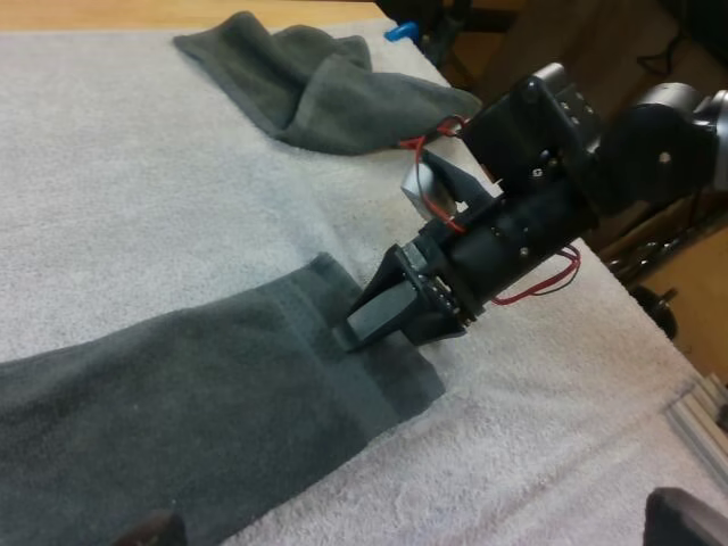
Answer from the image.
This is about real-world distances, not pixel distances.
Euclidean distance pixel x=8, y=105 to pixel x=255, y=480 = 324 millimeters
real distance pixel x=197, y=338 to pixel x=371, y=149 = 276 millimeters
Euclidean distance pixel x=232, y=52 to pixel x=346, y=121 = 119 millimeters
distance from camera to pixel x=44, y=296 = 422 millimeters
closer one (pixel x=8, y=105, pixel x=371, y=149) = pixel x=8, y=105
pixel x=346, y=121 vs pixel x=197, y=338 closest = pixel x=197, y=338
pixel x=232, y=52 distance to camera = 622 millimeters
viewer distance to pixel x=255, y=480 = 396 millimeters
